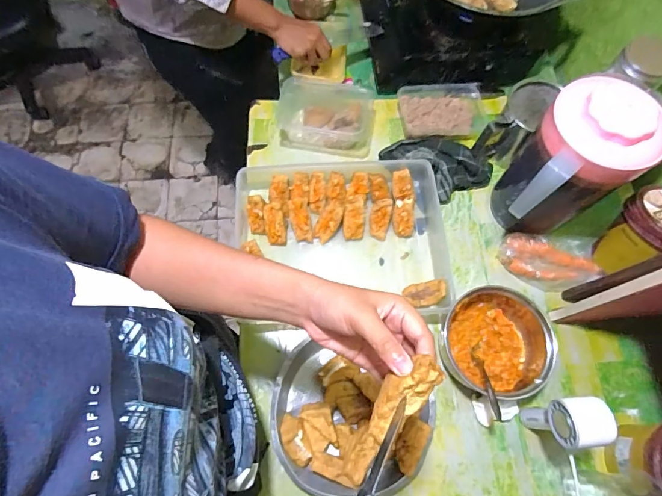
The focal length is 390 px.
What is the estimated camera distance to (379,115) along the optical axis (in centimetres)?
85.0

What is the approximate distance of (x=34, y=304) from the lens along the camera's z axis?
196 millimetres

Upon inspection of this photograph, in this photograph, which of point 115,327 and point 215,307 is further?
point 215,307

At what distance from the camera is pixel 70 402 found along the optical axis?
19.1cm

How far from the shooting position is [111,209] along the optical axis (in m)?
0.33

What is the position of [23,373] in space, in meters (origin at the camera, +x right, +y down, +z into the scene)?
(-0.141, 0.058, 0.177)

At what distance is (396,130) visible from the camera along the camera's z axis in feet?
2.77

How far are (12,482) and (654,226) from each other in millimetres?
776

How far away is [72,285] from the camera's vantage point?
0.710 feet

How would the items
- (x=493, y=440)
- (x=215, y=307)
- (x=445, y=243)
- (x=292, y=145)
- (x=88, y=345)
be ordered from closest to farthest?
(x=88, y=345)
(x=215, y=307)
(x=493, y=440)
(x=445, y=243)
(x=292, y=145)

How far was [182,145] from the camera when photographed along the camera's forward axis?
165.3 cm

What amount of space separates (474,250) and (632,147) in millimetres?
294

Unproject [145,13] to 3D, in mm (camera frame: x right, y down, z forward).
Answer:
(-362, -459, 755)

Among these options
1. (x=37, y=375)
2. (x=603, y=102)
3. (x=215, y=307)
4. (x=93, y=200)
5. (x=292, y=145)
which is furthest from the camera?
(x=292, y=145)

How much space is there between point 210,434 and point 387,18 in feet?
3.19

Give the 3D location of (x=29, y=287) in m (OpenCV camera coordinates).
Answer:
(-0.154, 0.020, 0.198)

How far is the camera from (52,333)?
0.20m

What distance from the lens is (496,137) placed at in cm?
76.0

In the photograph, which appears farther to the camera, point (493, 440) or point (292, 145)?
point (292, 145)

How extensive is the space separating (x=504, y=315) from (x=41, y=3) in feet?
6.60

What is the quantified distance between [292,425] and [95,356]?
0.41 m

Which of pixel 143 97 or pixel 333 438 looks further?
pixel 143 97

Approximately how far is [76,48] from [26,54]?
20.3 cm
